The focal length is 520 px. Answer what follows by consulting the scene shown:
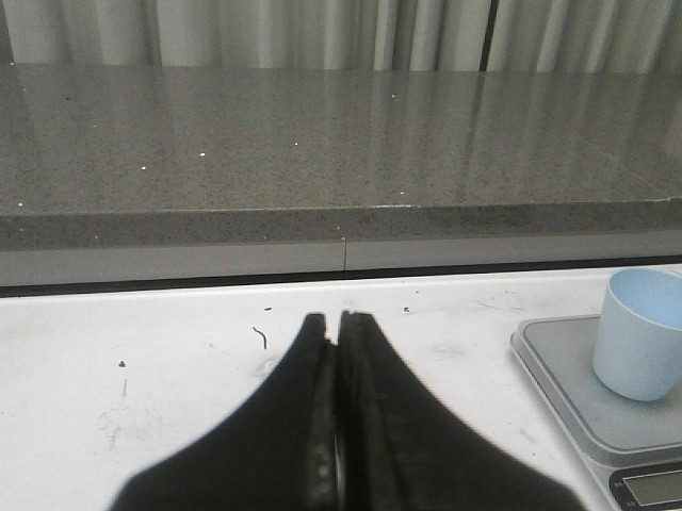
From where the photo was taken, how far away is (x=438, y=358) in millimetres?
494

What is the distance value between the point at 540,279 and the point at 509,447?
25.6cm

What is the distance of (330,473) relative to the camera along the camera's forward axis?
0.071 metres

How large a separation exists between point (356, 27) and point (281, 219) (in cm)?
70.8

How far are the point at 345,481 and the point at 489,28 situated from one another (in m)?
1.206

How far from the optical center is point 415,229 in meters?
0.576

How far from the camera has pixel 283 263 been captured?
58.4 centimetres

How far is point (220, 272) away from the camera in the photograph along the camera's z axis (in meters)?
0.579

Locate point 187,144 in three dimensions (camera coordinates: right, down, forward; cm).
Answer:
(-20.5, -11.6, 69.5)

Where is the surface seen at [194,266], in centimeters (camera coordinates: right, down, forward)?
(-16.0, 3.8, 57.0)

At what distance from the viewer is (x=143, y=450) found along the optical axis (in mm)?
396

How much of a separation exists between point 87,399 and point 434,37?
3.224 feet

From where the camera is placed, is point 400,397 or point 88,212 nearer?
point 400,397

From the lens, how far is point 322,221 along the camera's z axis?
55.6 cm

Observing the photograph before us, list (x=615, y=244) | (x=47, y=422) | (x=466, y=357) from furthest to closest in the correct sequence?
(x=615, y=244) → (x=466, y=357) → (x=47, y=422)

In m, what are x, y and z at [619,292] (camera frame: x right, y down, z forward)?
(0.214, 0.047, 0.407)

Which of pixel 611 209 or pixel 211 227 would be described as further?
pixel 611 209

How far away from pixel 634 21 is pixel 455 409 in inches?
44.30

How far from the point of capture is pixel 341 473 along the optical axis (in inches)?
3.45

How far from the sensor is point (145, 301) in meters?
0.551

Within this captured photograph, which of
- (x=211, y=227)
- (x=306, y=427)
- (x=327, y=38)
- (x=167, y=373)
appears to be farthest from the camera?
(x=327, y=38)

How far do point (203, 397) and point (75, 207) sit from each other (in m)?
0.238

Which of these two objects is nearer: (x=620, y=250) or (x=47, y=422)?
(x=47, y=422)
